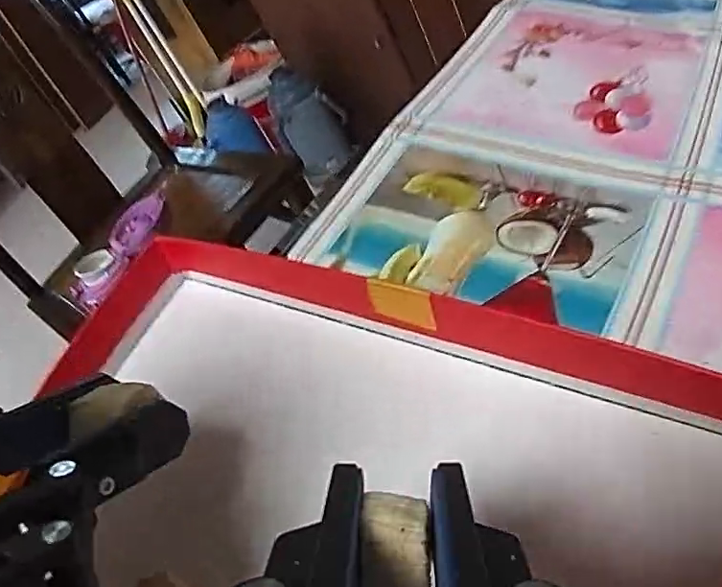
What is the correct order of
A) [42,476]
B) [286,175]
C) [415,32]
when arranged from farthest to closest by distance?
[415,32]
[286,175]
[42,476]

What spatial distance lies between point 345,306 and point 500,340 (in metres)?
0.06

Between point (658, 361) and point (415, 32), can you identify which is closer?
point (658, 361)

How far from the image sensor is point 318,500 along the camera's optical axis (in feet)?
0.59

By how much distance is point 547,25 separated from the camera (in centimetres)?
32.7

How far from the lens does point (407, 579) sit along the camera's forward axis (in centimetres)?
9.8

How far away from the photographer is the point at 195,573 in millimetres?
176

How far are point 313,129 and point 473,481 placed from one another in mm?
1500

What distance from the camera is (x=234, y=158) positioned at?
0.98 m

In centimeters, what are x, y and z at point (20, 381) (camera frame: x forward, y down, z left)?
(177.1, 28.0, 117.3)

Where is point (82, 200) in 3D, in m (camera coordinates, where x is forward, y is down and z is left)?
(0.978, -0.173, 0.503)

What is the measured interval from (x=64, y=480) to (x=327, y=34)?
60.23 inches

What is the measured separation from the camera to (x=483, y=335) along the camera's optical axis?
0.589 ft

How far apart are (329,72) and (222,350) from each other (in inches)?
59.09

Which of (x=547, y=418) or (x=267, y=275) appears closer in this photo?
(x=547, y=418)

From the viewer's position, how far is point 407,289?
186 millimetres

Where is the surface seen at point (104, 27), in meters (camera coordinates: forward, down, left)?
(3.171, -1.675, 1.601)

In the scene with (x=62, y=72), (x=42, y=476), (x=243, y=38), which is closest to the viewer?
(x=42, y=476)

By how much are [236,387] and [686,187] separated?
0.20 meters

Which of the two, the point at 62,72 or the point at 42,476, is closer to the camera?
the point at 42,476

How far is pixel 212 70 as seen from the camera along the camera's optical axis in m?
1.87

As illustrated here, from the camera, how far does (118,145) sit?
2815 millimetres

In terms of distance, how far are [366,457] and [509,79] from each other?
22.1 cm
